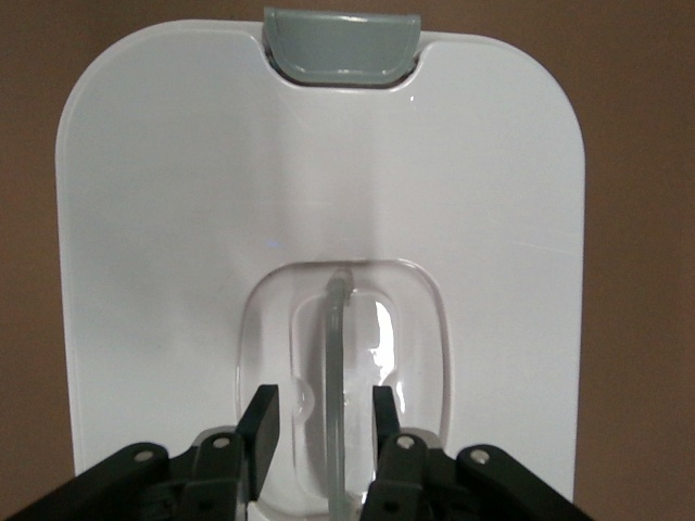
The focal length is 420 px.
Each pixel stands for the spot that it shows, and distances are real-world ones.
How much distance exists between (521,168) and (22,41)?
0.34 metres

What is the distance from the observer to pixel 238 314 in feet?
0.60

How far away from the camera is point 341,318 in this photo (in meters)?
0.18

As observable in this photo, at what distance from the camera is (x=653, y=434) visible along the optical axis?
0.39 meters

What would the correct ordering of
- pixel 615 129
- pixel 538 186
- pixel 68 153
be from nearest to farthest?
pixel 68 153 < pixel 538 186 < pixel 615 129

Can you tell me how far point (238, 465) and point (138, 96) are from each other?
14.3 cm

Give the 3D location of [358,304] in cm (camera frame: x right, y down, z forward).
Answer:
(0.4, 1.7, 18.7)

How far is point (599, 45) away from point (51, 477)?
0.56m

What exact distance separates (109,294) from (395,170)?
0.13 m

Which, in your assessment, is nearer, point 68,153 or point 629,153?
point 68,153

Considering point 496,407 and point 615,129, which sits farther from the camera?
point 615,129

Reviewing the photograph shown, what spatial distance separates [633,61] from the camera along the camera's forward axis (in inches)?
14.13

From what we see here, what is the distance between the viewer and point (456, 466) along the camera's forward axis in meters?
0.11

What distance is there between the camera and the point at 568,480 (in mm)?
212

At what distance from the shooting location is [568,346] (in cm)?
20.3

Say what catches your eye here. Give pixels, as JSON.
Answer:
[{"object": "clear handle", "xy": [336, 370]}]

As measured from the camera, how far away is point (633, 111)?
1.190ft

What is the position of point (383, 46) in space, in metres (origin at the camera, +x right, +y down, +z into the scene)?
(0.014, -0.091, 0.173)
